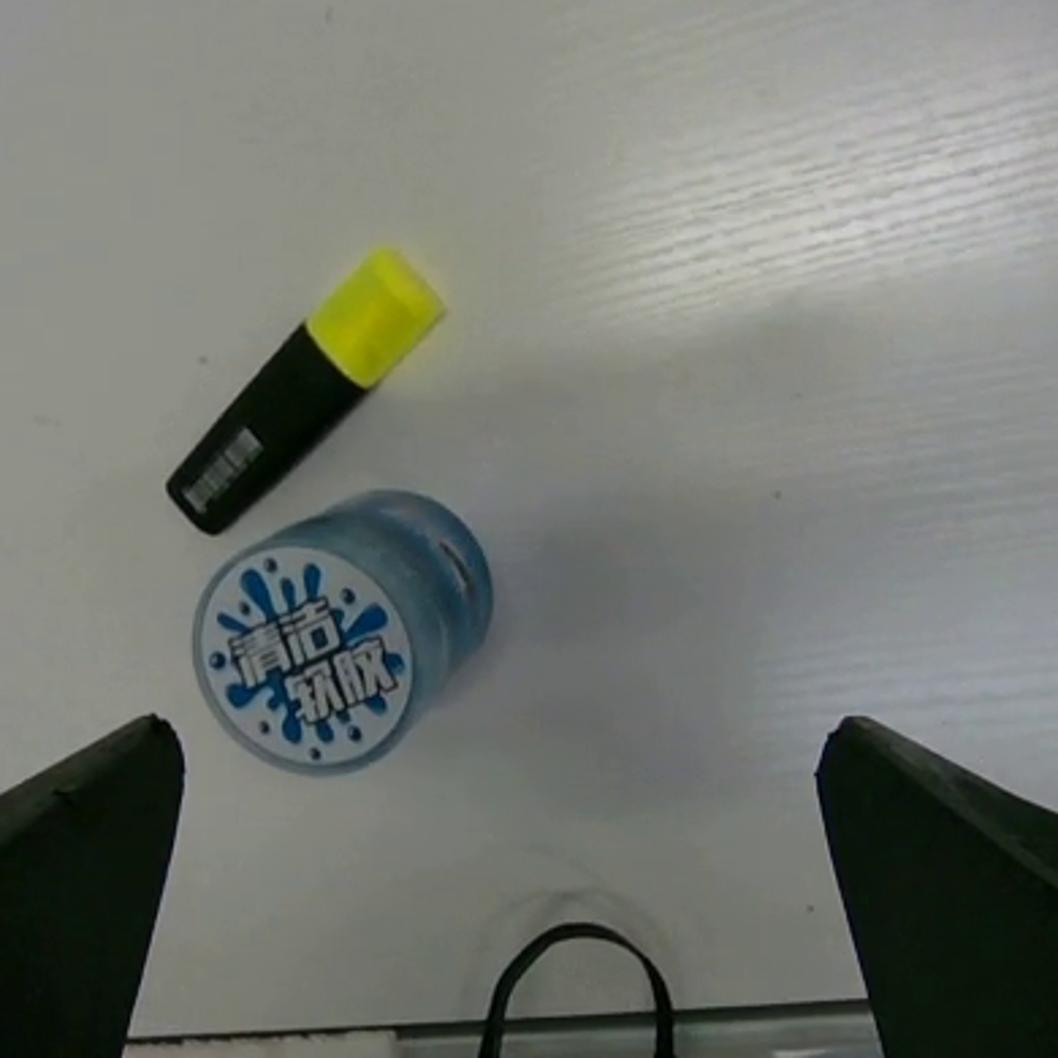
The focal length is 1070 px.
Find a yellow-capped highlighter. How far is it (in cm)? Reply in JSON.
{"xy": [381, 310], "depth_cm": 30.0}
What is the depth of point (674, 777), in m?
0.33
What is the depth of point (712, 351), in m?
0.30
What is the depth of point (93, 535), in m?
0.36
